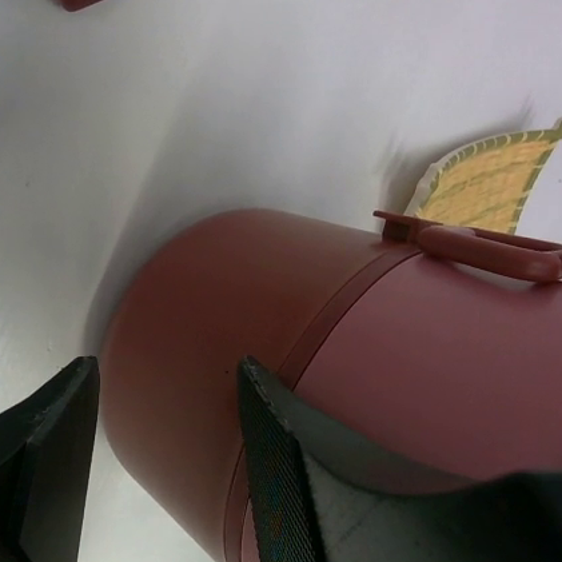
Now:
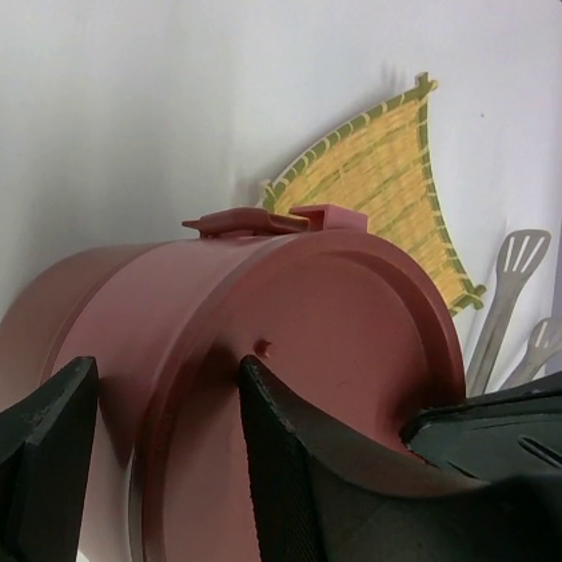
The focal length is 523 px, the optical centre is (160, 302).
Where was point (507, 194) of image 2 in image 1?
hidden
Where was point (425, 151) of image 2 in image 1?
[525, 194]
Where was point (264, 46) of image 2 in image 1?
[470, 24]
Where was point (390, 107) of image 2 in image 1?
[528, 138]
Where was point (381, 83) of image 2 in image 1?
[518, 112]
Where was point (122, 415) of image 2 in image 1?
moved
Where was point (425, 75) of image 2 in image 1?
out of view
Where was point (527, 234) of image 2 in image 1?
hidden
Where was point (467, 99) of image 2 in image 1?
[559, 160]
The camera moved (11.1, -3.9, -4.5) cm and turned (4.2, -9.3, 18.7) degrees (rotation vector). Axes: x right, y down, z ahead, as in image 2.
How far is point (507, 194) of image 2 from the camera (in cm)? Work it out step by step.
Match in image 1: hidden, so can't triangulate
Estimated depth ≈ 55.9 cm
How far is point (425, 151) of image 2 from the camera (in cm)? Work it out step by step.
Match in image 1: (525, 194)
Lens distortion: too large to triangulate
Estimated depth ≈ 44.4 cm
